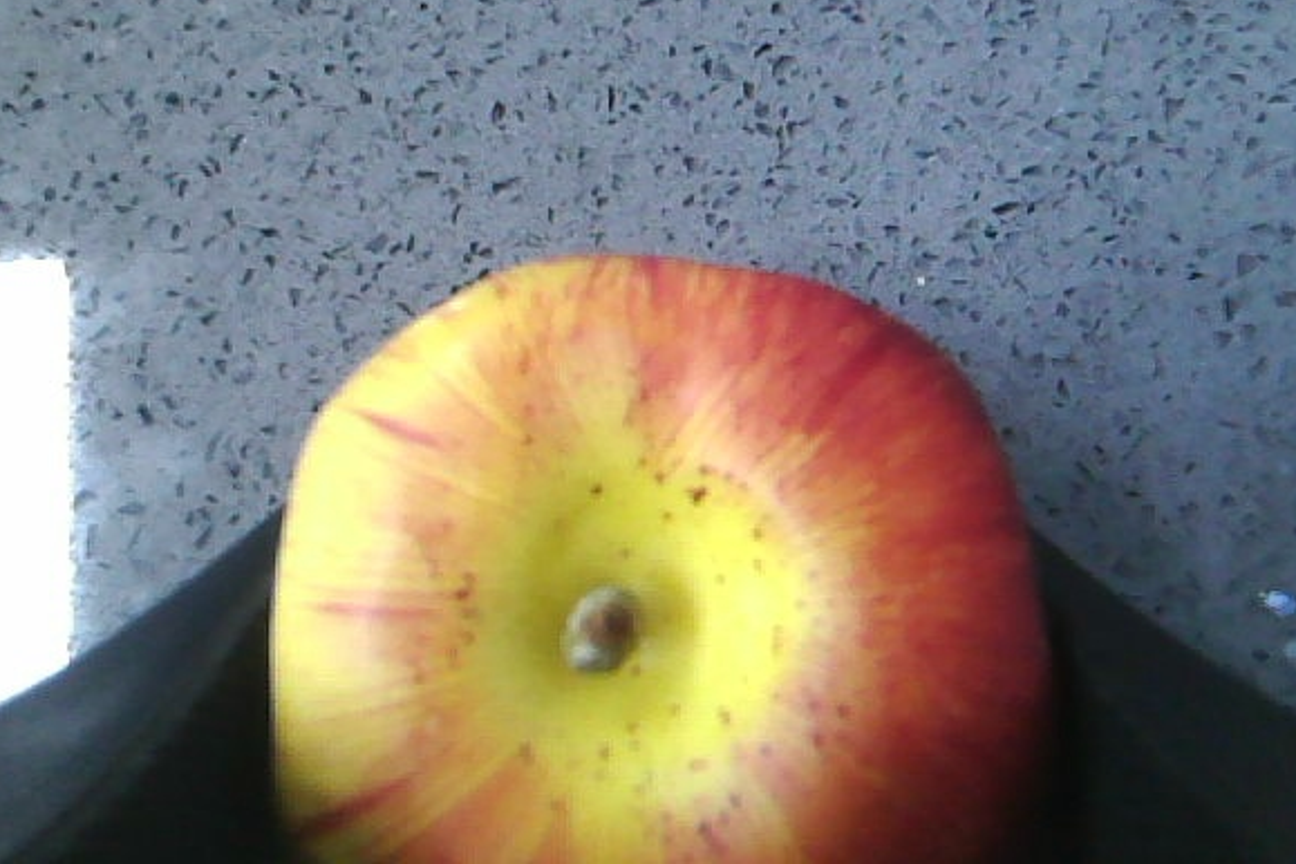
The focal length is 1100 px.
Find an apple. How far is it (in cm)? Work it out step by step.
Pixel: (654, 574)
Opposite edges: (278, 559), (1030, 559)
Span in the image = 1030 − 278 = 752 px
True span ≈ 5.6 cm
Distance from the camera = focal length × true span ÷ span in the image = 1100 × 5.6 ÷ 752 = 8.2 cm
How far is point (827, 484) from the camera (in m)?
0.082
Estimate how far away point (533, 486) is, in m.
0.085
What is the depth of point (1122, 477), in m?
0.147
